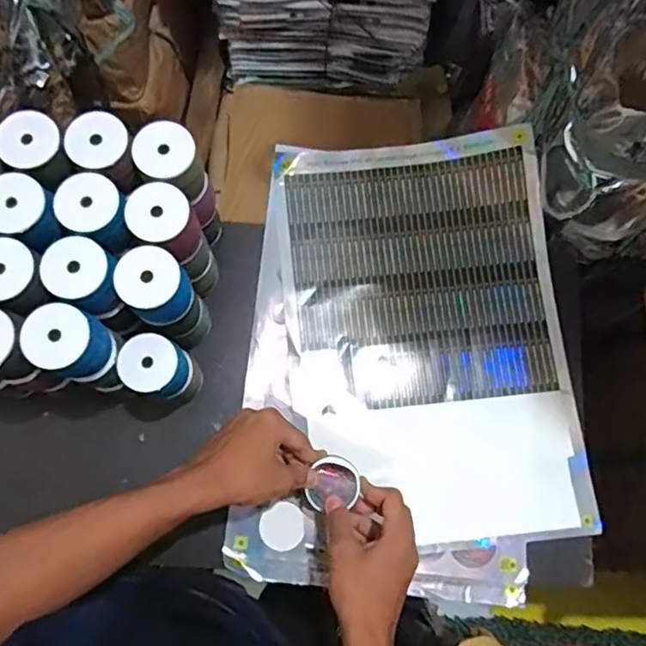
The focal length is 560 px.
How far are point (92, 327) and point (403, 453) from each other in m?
0.36

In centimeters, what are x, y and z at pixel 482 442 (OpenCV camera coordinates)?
(18.2, 13.7, 63.9)

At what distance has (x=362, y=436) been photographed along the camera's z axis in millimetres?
641

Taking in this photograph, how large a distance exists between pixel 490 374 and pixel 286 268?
0.897ft

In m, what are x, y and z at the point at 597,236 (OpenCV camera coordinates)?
(0.327, -0.103, 0.666)

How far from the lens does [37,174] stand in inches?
19.51

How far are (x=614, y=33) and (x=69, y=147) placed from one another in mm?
520

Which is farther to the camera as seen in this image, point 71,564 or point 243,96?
point 243,96

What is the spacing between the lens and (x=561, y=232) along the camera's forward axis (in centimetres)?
68.2

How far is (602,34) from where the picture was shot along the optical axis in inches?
21.76

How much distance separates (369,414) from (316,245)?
0.21 metres

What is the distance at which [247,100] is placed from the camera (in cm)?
104.0

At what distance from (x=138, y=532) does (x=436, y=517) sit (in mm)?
339

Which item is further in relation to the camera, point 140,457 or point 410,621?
point 410,621

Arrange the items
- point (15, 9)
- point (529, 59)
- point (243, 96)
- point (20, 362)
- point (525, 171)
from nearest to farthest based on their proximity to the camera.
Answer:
1. point (20, 362)
2. point (15, 9)
3. point (525, 171)
4. point (529, 59)
5. point (243, 96)

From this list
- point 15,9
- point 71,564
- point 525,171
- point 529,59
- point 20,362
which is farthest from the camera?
point 529,59

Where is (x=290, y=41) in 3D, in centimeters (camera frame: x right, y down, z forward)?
(-5.9, -51.2, 101.9)

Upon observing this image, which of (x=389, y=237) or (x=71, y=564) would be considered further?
(x=389, y=237)

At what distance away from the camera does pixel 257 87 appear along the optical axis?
40.52 inches

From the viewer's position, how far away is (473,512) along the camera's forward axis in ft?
2.05

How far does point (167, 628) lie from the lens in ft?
1.22

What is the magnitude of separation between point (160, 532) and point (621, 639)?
3.862 feet

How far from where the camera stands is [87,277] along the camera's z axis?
0.47 metres
